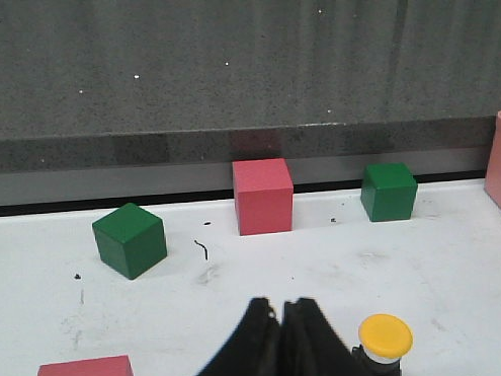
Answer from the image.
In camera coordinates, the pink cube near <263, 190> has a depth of 0.515 m.
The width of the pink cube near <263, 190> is 0.062 m.
